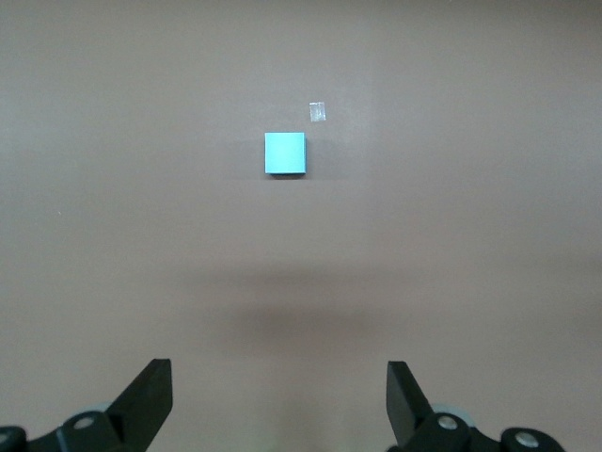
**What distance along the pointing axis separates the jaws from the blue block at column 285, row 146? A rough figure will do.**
41 cm ahead.

